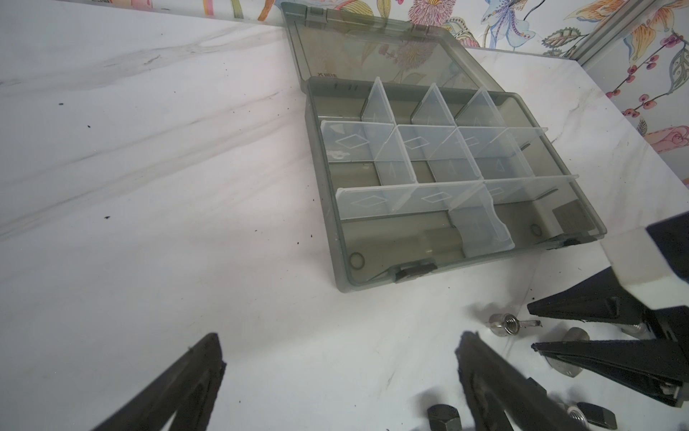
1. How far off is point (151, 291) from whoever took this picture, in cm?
17.7 centimeters.
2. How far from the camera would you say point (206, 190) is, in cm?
21.9 centimeters.
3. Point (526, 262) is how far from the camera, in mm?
276 millimeters.
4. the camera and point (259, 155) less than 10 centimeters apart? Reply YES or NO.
NO.
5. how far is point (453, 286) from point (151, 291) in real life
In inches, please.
10.2 inches.
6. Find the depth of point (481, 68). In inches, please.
15.0 inches.
